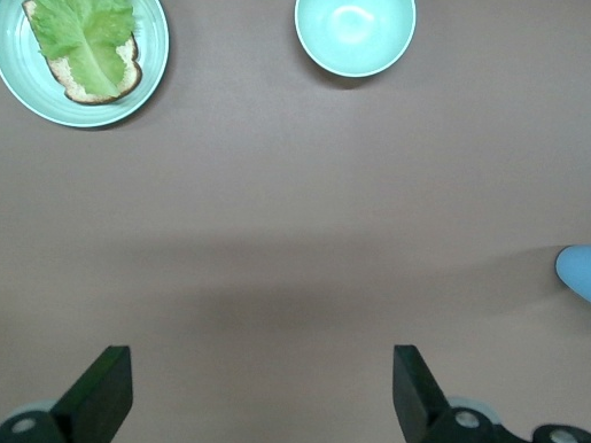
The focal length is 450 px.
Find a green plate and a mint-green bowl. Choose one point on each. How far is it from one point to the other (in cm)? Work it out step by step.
Green plate: at (21, 64), depth ≈ 50.9 cm
Mint-green bowl: at (355, 4), depth ≈ 52.4 cm
Offset in the image plane ≈ 39.5 cm
Depth offset = 52.4 - 50.9 = 1.5 cm
Total distance = √(offset in the image plane² + depth offset²) = √(39.5² + 1.5²) = 39.5 cm
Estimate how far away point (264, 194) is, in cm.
55.3
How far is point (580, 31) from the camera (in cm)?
55.4
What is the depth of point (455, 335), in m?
0.58
